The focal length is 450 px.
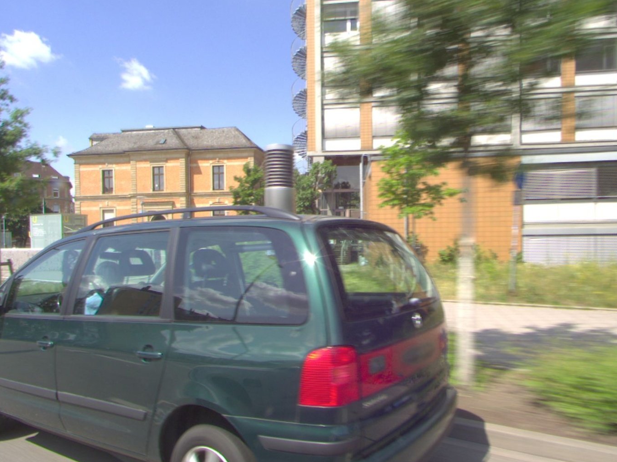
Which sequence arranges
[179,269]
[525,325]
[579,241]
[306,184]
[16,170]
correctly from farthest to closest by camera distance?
[306,184] → [579,241] → [16,170] → [525,325] → [179,269]

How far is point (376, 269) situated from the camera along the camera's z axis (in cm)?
190

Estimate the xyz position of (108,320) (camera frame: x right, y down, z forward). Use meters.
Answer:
(-1.25, 0.54, 2.86)

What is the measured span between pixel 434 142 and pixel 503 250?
15650mm

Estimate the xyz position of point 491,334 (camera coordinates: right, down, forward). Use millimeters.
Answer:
(2919, 1589, 6930)

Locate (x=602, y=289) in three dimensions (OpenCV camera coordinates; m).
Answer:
(6.76, 1.30, 9.89)

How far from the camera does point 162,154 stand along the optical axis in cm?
4725

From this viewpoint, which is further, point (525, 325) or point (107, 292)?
point (525, 325)

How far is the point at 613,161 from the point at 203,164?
3775 cm

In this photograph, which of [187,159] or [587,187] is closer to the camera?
[587,187]

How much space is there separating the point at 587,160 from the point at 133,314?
19615 millimetres

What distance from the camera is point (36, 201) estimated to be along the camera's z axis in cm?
1164

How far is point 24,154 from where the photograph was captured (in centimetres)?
1120

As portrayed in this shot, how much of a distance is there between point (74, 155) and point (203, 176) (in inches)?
565

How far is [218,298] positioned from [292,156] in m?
11.9

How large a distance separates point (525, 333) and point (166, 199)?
44.3 meters

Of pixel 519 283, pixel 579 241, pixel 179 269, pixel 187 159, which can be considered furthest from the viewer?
pixel 187 159

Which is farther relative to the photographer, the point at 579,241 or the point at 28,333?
the point at 579,241

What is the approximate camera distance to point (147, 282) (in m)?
3.25

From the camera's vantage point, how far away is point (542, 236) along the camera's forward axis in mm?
18244

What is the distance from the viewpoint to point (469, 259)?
4.50m

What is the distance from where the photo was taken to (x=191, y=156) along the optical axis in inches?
1867

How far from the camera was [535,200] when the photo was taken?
18.5m
